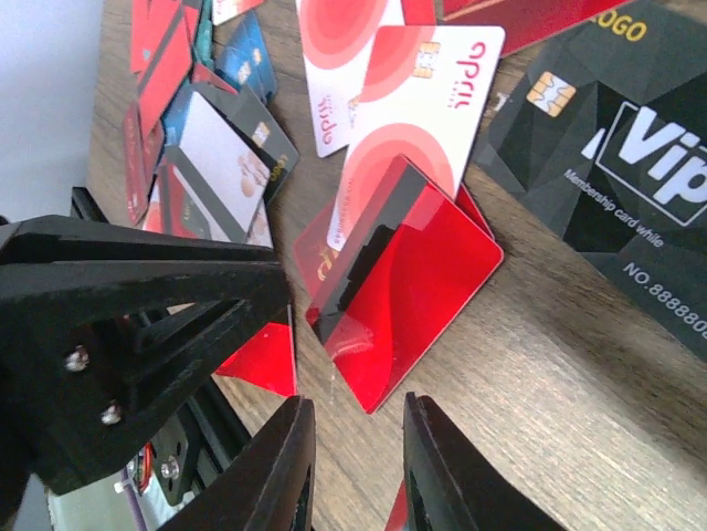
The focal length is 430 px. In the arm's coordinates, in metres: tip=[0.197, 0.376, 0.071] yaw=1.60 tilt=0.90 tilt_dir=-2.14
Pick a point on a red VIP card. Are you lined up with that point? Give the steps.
Red VIP card: at (413, 260)
Spot straight below the gripper: (488, 378)
Error right in the picture ≈ -0.025 m
Error up in the picture ≈ 0.037 m
Picture right, in the arm's axes = (cos(yaw), sin(yaw)) = (cos(1.60), sin(1.60)) = (-0.029, 1.000)
Picture up, in the arm's axes = (-sin(yaw), cos(yaw)) = (-1.000, -0.029)
Move = error right × picture right + error up × picture up = -0.025 × (-0.029, 1.000) + 0.037 × (-1.000, -0.029) = (-0.036, -0.026) m
Goal = tip + move = (0.197, 0.376) + (-0.036, -0.026) = (0.161, 0.350) m
Length of the move = √((-0.036)² + (-0.026)²) = 0.044 m
Lined up (within 0.02 m)? 0.044 ≥ 0.02, so no
